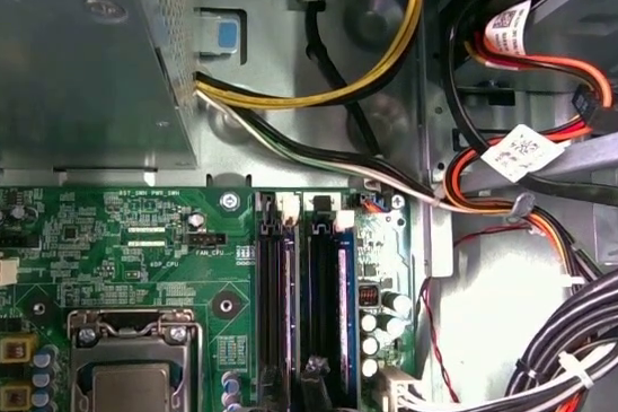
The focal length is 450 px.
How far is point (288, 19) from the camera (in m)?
0.208
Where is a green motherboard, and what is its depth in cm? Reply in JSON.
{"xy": [129, 262], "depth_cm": 18.4}
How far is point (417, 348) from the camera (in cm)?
20.0
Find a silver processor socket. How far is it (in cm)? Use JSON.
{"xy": [132, 397], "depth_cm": 17.4}
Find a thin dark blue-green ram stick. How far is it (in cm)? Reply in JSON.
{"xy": [345, 307], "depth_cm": 17.2}
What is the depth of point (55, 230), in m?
0.182
